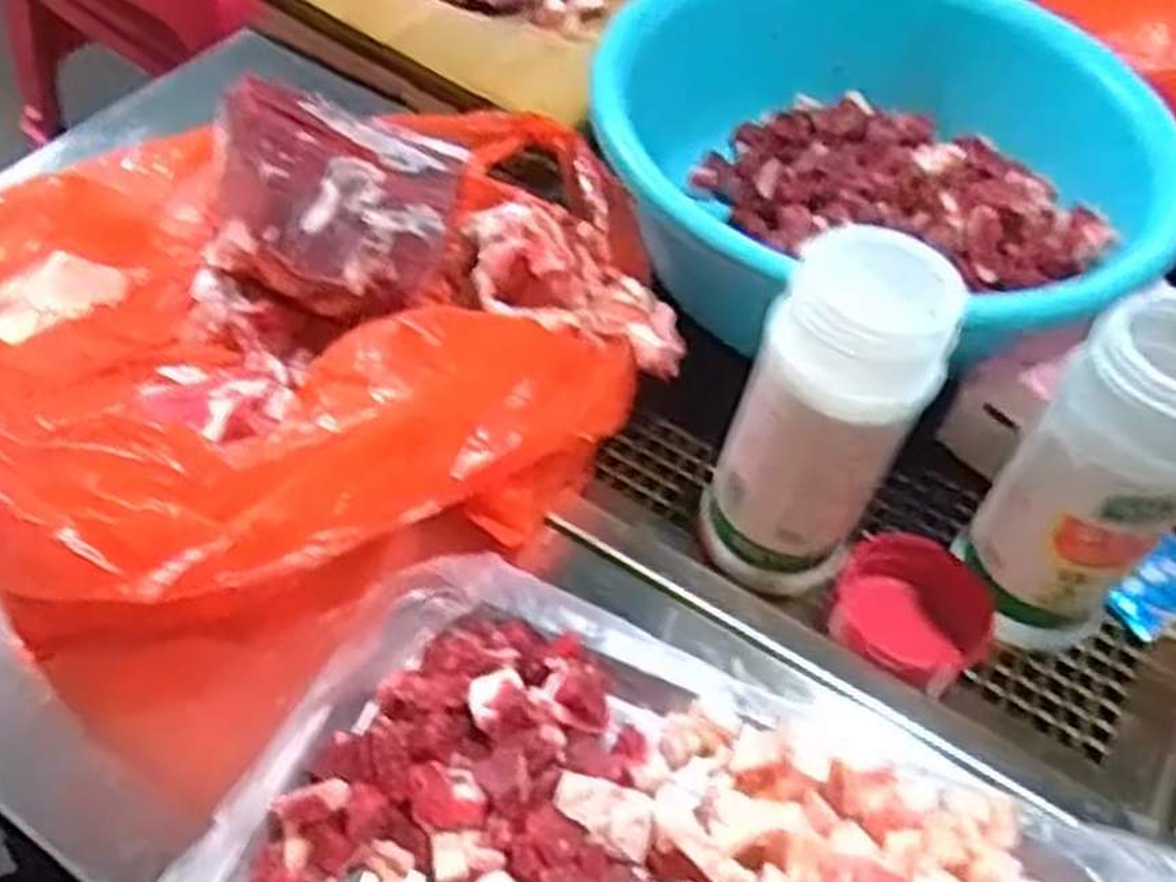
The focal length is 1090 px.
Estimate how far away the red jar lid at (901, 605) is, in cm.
48.0
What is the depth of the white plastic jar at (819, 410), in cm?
44.3
